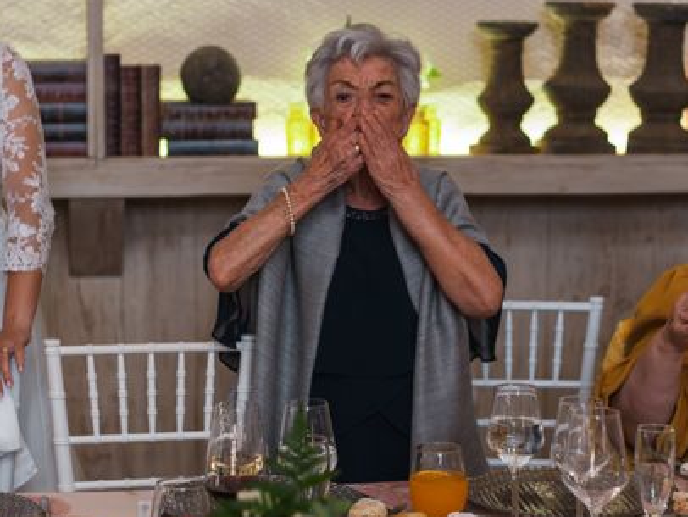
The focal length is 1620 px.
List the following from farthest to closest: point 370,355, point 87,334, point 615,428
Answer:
point 87,334 > point 370,355 > point 615,428

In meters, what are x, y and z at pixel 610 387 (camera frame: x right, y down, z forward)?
(0.43, 0.21, 2.63)

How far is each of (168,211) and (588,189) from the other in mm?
959

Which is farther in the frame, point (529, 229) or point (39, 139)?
point (529, 229)

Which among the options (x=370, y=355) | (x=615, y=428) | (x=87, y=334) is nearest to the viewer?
(x=615, y=428)

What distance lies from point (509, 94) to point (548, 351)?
2.14ft

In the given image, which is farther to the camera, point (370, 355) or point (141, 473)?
point (141, 473)

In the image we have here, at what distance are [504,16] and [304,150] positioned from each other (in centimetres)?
60

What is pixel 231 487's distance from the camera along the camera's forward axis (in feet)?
5.74

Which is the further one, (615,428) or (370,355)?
(370,355)

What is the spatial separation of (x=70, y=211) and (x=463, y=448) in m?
1.24

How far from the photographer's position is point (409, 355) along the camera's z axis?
271 centimetres

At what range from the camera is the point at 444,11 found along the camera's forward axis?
12.5 feet

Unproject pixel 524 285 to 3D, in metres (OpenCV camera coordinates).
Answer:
(0.43, 0.06, 3.89)

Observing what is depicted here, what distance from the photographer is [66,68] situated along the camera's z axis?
3.49 m

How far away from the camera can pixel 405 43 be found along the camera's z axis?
2767 mm

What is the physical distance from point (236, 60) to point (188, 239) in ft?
1.40

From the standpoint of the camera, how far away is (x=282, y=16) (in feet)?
12.3

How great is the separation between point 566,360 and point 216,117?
42.1 inches

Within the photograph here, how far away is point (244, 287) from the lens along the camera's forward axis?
2758mm

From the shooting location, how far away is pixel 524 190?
3660 mm

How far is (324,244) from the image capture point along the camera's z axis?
8.96ft

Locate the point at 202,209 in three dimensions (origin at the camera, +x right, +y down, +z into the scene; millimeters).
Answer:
(-325, -113, 3724)
